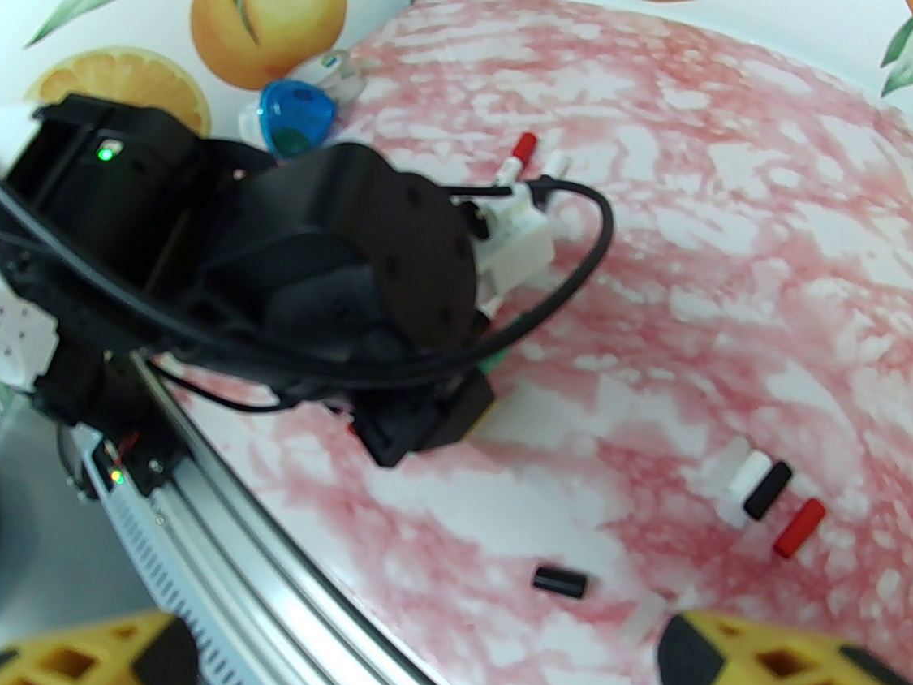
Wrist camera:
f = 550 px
A crop window starts centred on the image; to bring it closer to the red cap located at (x=800, y=528), should it slide left or right?
right
If the image centre were the origin and the x-axis pointed right, would the black cap located at (x=768, y=489)'s x value be positive or negative?
positive
